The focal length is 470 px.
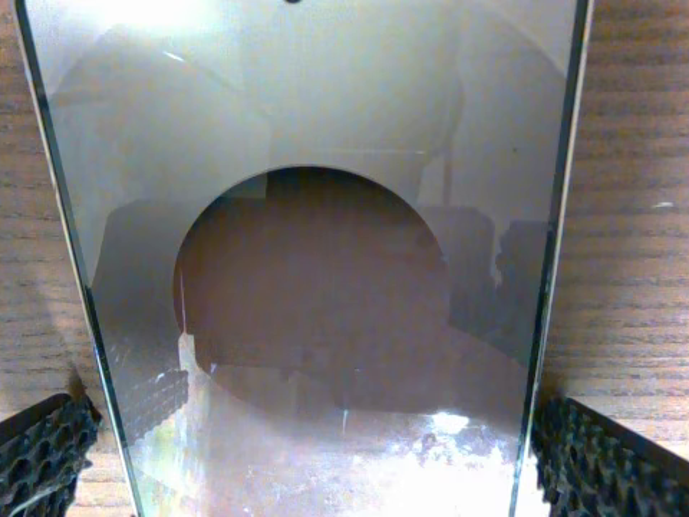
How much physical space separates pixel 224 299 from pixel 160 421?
3.0 centimetres

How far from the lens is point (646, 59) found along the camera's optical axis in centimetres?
7.7

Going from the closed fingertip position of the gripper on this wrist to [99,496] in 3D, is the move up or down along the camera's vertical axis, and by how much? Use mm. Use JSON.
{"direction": "down", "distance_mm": 21}

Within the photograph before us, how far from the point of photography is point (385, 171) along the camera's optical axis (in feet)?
0.239

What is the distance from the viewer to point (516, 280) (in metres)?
0.080

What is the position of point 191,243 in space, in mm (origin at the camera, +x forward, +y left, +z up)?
(75, 25, 3)

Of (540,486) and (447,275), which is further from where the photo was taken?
(540,486)

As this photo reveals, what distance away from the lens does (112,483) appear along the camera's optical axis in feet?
0.332

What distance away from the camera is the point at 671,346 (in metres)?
0.095

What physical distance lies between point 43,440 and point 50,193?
1.73 inches

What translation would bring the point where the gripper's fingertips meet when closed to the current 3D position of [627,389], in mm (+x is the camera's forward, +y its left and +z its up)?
(3, -65, 7)

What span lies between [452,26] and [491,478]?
8.4cm

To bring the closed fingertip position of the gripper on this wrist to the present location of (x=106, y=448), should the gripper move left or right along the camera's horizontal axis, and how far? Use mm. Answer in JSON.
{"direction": "left", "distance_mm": 45}

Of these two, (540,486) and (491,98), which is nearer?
(491,98)

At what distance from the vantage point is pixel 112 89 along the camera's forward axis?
0.212ft

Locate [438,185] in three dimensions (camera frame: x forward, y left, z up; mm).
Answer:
(74, -15, 11)

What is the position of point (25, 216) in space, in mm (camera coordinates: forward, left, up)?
(80, 58, 8)

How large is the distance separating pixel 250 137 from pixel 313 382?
0.148 ft

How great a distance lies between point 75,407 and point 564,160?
10.0cm

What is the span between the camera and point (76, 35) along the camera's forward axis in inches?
2.45

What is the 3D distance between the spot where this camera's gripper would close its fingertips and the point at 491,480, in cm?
3.8

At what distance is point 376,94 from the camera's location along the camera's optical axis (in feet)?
0.225

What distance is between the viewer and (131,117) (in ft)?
0.220

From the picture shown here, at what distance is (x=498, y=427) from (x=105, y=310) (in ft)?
0.248

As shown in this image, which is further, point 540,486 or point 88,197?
point 540,486
